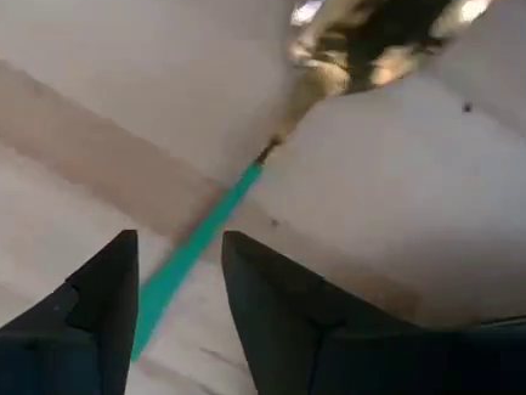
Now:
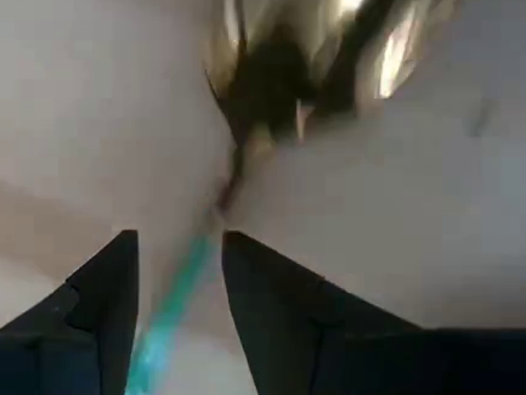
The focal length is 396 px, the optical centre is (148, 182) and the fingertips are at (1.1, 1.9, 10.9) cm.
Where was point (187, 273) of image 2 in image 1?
[224, 206]
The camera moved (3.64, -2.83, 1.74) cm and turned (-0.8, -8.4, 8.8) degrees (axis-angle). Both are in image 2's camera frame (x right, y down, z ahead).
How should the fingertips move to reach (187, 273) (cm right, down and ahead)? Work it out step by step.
In image 1: (224, 206)
Lens distortion: small
Without the rotation = (224, 206) rotated by (0.8, 8.4, -8.8) degrees = (289, 184)
Shift in x = 289 − 187 = 102 px
Pixels from centre = 289 − 148 = 141 px
Depth = (focal length × move right − pixels from centre × move ahead) / shift = (396 × 3.64 − 141 × 1.74) / 102 = (1441.44 − 245.34) / 102 = 1196.1 / 102 = 11.7 cm
Right of the camera = (x − centre x) × depth / focal length = (187 − 148) × 11.7 / 396 = 1.2 cm
Down from the camera = (y − centre y) × depth / focal length = (273 − 182) × 11.7 / 396 = 2.7 cm
From the fingertips = (right, down, depth) − fingertips = (1.2, 2.7, 11.7) − (1.1, 1.9, 10.9) = (0.1, 0.8, 0.8) cm
Would the fingertips close on that exact spot? maybe
